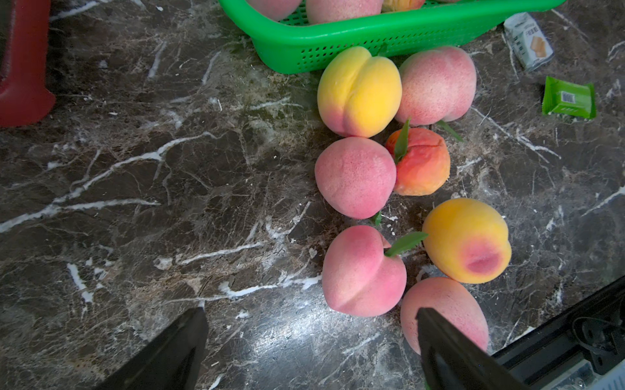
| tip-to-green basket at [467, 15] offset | right by 13.9 cm, then up by 13.3 cm, then forward by 17.7 cm |
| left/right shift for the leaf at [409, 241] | right by 8.7 cm |
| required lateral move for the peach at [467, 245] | right |
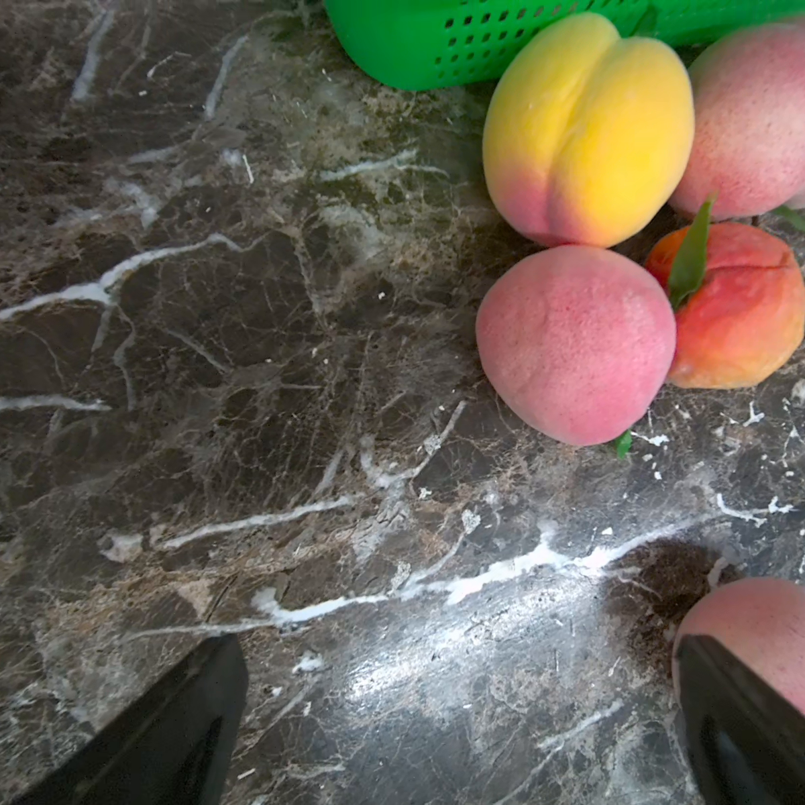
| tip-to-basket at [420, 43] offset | left by 1.5 cm, then up by 12.5 cm, then forward by 15.6 cm |
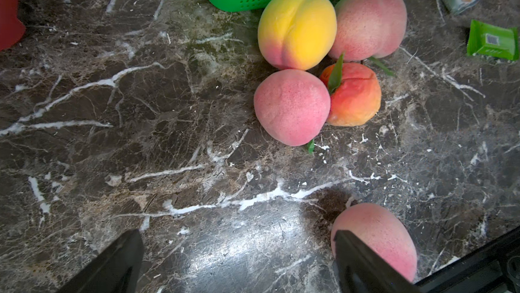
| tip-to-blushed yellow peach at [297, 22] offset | right by 5.9 cm, then up by 8.3 cm, then forward by 15.4 cm |
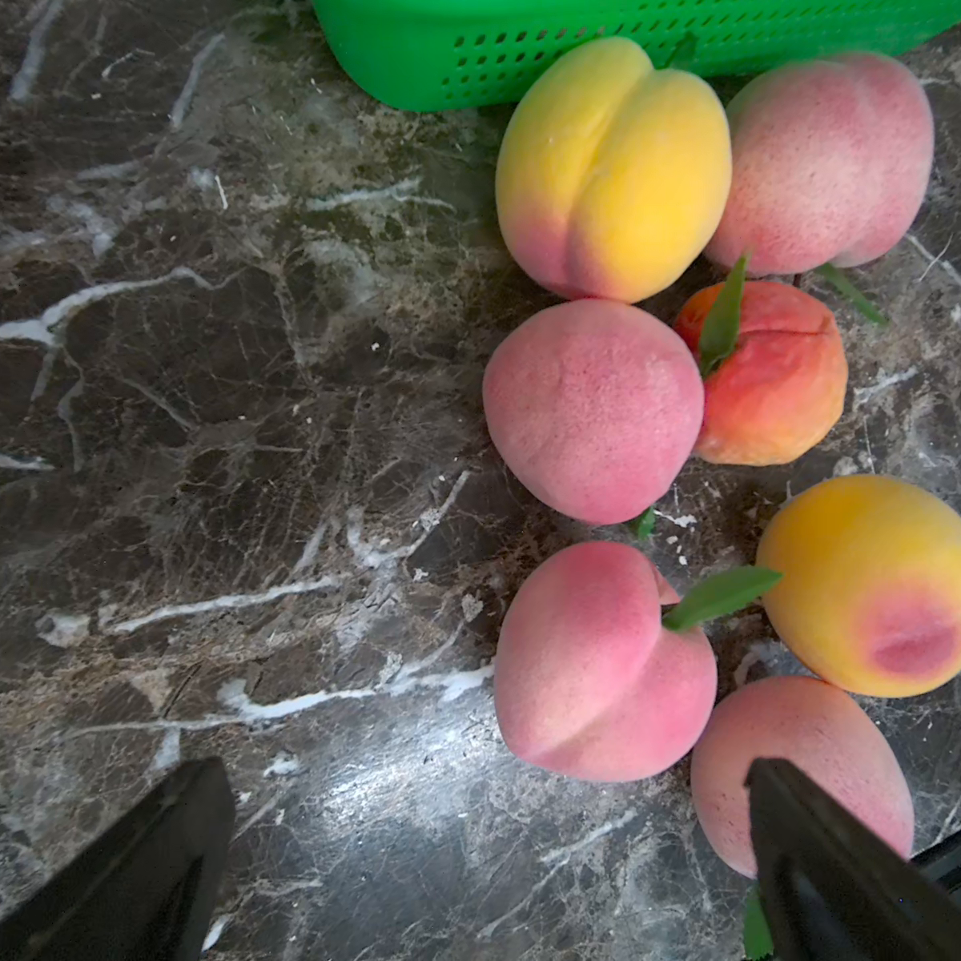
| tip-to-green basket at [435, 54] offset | left by 1.7 cm, then up by 12.5 cm, then forward by 15.8 cm |
